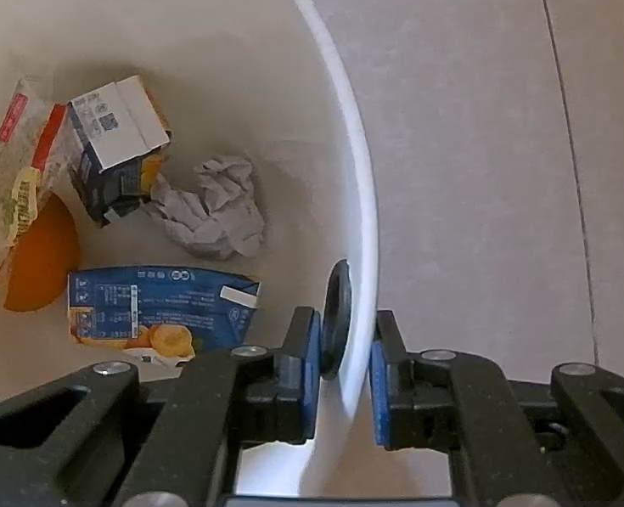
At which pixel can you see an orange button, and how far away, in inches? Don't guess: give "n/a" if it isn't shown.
n/a
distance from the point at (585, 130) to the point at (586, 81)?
Best guess: 1.4 inches.
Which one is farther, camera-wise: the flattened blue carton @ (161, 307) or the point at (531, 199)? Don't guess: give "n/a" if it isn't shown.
The point at (531, 199), I'd say.
